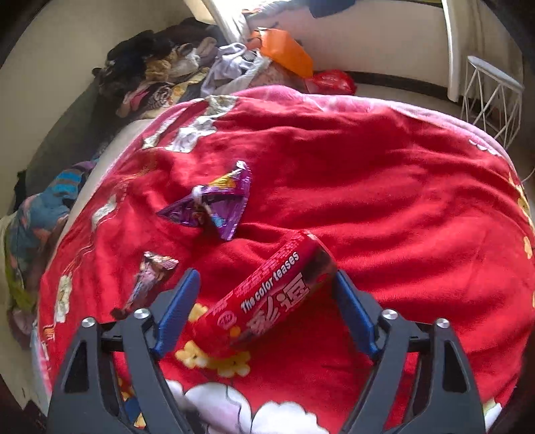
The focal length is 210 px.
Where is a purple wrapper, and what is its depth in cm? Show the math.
Pixel: (214, 207)
Edges: (199, 185), (233, 236)
Apparent size = √((233 − 199)² + (236 − 185)²) = 61 px
Physical size ≈ 4.7 cm
Distance from the camera = focal length × physical size ÷ apparent size = 210 × 4.7 ÷ 61 = 16.2 cm
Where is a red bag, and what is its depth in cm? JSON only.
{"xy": [330, 81], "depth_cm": 101.4}
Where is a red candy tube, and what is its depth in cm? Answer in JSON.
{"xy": [271, 294], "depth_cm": 9.3}
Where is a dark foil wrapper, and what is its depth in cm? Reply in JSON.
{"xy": [150, 277], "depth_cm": 15.0}
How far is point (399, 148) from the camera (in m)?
0.139
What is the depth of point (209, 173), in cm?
19.5
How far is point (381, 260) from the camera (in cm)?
10.7
